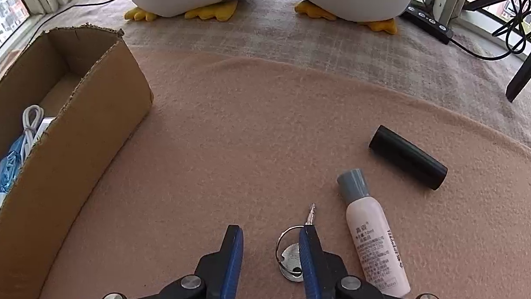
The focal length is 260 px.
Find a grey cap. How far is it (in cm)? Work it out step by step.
Position in the image: (352, 183)
Endpoints: (346, 172), (358, 199)
Size in the image = √((358 - 346)² + (199 - 172)²) = 30 px
Real size ≈ 1.6 cm
Distance = focal length × real size / size in the image = 260 × 1.6 / 30 = 13.9 cm
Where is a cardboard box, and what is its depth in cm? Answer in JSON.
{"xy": [114, 99], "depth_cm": 13.9}
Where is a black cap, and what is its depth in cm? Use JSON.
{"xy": [390, 145], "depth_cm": 14.4}
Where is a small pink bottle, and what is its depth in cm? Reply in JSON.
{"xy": [366, 219], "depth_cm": 12.1}
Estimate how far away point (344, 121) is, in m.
0.169
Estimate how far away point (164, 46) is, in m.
0.222
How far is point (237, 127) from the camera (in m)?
0.170
